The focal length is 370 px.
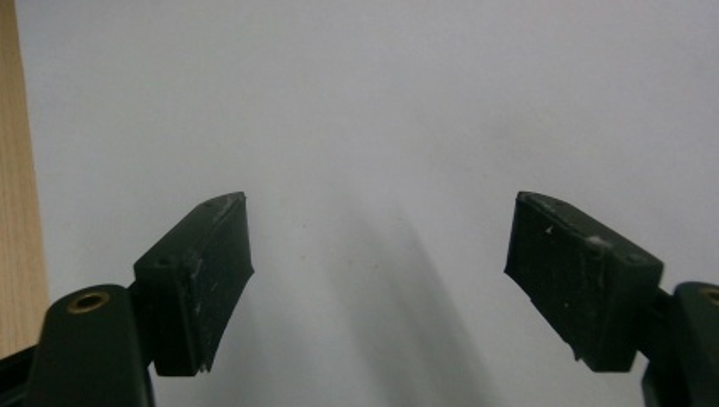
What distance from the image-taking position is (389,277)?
0.146 m

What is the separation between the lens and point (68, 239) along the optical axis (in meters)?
0.153

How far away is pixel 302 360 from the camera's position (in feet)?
0.436

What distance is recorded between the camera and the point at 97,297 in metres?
0.066

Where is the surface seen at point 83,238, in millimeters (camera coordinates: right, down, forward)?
(-115, 15, 153)

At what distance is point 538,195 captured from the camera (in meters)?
0.094

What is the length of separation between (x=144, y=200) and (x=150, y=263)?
0.111 m

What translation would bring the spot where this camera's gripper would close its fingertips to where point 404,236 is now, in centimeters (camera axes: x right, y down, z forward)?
(1.0, 0.7, 4.1)

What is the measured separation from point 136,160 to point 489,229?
16.2 cm

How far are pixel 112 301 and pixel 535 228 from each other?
90 millimetres

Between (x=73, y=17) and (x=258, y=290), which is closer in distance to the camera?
(x=258, y=290)

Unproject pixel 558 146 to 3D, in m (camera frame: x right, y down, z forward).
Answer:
(0.094, -0.027, 0.173)

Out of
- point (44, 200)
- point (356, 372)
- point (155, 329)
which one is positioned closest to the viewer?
point (155, 329)

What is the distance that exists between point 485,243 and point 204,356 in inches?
4.56

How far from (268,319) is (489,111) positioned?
5.50 inches

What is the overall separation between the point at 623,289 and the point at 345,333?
0.307ft

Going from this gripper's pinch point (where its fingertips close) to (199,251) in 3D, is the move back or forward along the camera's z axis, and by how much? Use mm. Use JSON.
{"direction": "back", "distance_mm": 41}

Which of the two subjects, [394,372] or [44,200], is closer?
[394,372]

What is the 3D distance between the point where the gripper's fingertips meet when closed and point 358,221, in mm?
45

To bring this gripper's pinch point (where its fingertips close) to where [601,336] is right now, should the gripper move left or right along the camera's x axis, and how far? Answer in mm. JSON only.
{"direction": "right", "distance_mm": 38}

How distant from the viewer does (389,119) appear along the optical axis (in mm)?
179

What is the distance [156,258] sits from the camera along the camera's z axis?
0.221 feet

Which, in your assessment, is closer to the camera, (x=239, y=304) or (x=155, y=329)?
(x=155, y=329)

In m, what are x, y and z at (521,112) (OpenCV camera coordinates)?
(0.080, -0.045, 0.181)

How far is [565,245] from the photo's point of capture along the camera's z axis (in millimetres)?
80

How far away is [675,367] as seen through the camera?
0.061 metres

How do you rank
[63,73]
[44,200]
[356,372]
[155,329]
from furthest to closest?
[63,73], [44,200], [356,372], [155,329]
